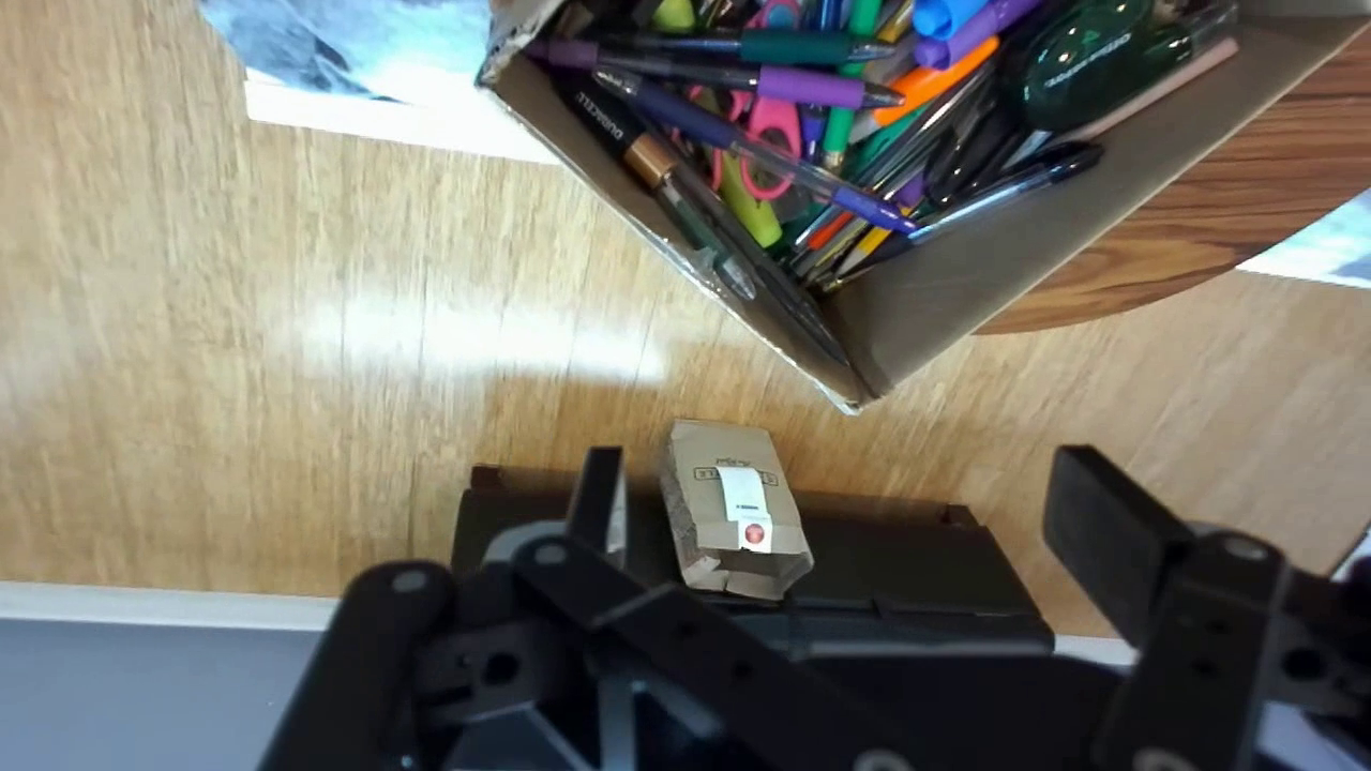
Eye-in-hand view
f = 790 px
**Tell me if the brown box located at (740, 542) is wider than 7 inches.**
yes

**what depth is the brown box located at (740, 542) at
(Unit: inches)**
Approximately 55.8 inches.

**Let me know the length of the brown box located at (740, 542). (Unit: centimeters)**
I make the brown box located at (740, 542) about 36.8 centimeters.

